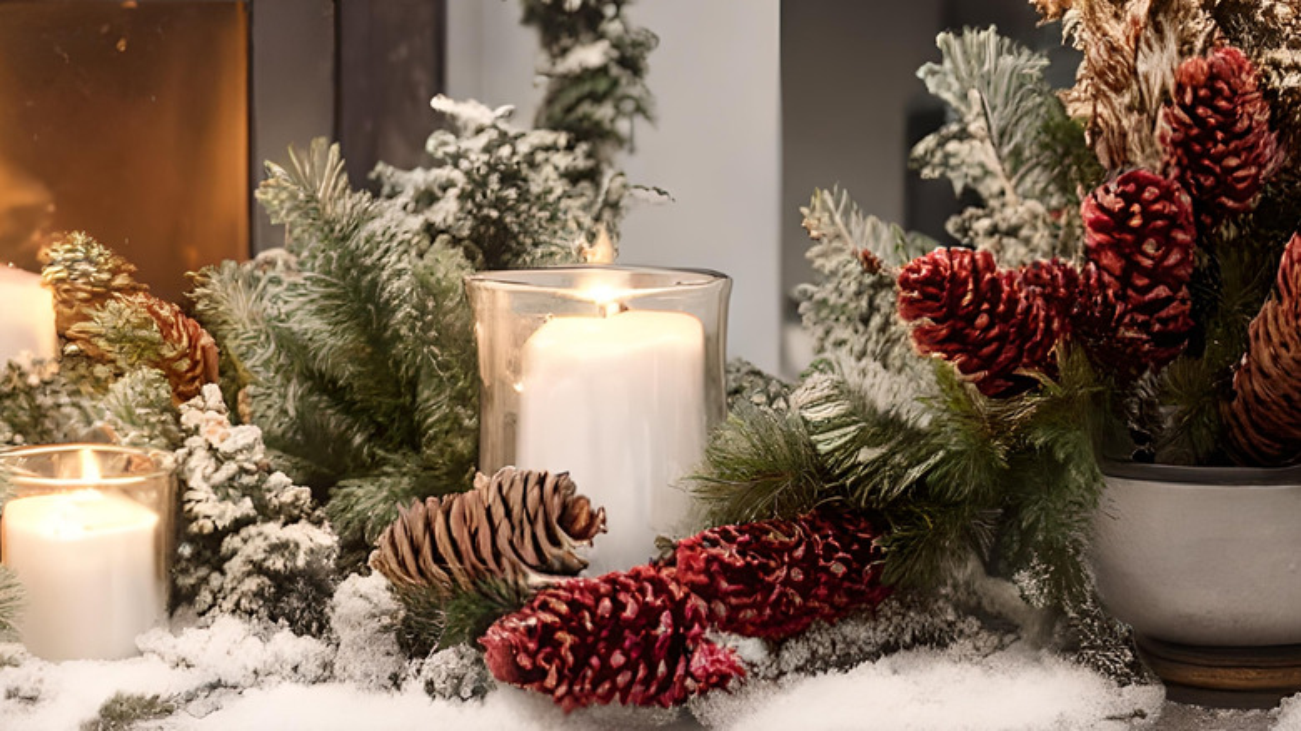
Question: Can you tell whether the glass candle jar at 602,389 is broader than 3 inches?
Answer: Yes

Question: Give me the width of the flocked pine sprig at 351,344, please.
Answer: ~4.4 inches

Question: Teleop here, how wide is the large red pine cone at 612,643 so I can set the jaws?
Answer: ~1.8 inches

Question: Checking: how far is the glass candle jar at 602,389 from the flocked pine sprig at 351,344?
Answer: ~5.3 inches

